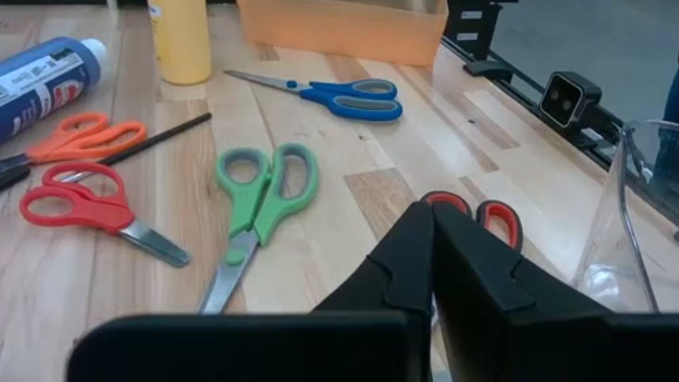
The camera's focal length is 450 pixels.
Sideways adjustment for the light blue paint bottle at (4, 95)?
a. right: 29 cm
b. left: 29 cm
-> b.
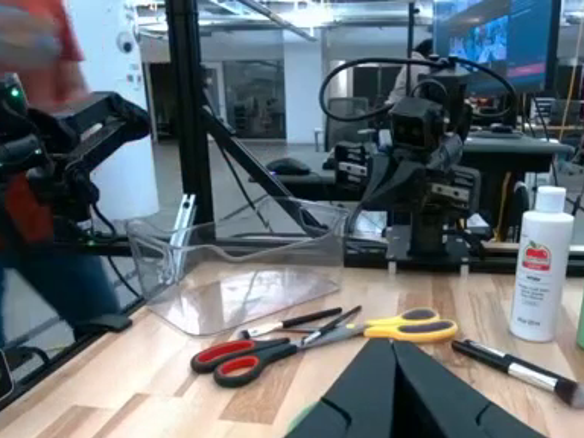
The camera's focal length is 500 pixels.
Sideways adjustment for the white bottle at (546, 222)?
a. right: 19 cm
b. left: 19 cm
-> a.
